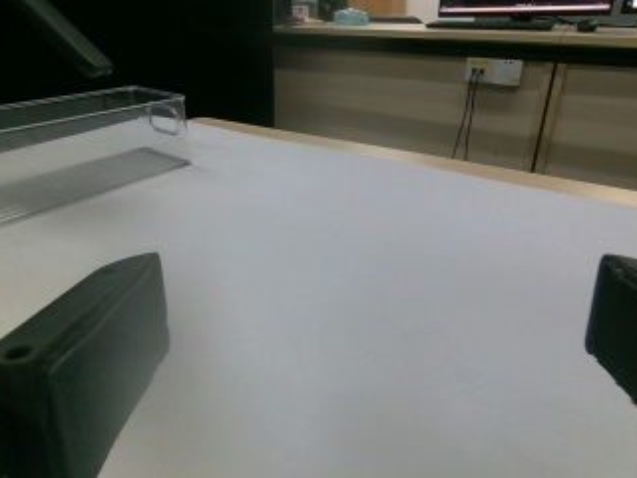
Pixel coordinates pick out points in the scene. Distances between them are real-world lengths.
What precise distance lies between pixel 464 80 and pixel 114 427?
155.5 centimetres

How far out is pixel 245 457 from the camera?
0.558 ft

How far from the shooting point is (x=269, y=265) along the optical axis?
29.4cm

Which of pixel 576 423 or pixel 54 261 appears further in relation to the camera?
pixel 54 261

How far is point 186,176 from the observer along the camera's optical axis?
1.483ft

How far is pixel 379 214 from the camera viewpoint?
35.9 cm

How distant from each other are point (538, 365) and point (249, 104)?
4.818 ft

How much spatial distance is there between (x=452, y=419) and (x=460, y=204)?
0.229 meters

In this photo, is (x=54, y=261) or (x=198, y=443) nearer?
(x=198, y=443)

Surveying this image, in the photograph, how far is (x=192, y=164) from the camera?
18.93 inches

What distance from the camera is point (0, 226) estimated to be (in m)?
0.354

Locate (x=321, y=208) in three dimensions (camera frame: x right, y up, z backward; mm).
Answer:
(3, 27, -373)

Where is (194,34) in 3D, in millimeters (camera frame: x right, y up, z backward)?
(-366, 603, -1287)

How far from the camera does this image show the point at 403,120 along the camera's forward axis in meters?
1.602

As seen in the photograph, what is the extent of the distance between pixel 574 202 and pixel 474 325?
0.207m

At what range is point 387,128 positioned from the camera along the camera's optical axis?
1.652m

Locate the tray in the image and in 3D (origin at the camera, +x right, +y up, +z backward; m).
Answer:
(34, 150), at (-0.227, 0.071, -0.354)

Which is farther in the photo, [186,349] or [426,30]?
[426,30]
